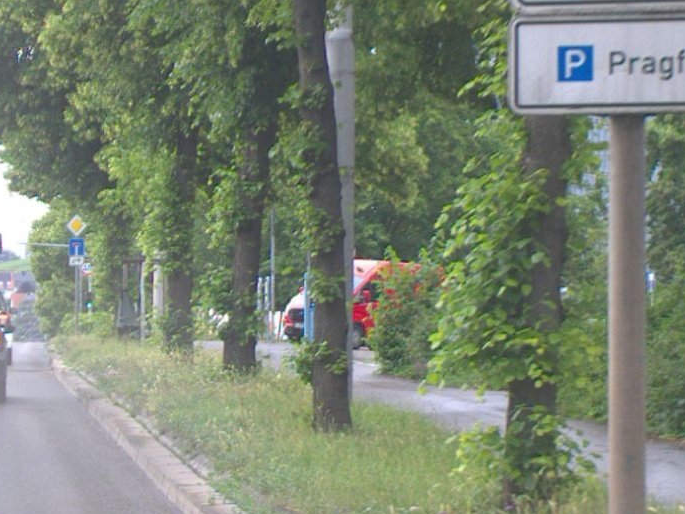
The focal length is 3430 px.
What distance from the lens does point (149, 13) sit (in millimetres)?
51182

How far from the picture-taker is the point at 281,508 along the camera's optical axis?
2329 centimetres

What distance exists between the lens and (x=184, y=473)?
1183 inches

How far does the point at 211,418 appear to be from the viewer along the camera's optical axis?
110ft

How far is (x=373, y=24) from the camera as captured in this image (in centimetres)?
3889

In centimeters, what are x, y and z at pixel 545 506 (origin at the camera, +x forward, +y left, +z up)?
(2076, -122, -150)

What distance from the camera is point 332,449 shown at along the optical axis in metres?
27.1

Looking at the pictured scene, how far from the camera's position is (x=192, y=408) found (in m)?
36.3

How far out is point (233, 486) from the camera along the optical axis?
1032 inches

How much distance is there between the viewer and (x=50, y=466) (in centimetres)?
3053
